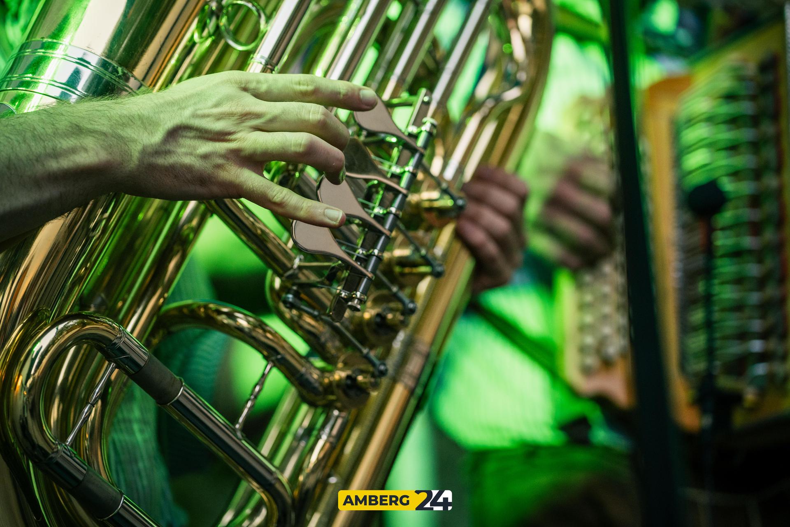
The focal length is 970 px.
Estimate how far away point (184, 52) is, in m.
1.041
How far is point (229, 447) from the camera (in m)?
1.013
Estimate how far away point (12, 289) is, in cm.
92.8
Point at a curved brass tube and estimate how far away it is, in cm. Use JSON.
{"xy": [251, 336], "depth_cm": 107.7}
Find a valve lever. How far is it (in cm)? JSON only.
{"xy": [323, 245], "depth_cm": 94.7}
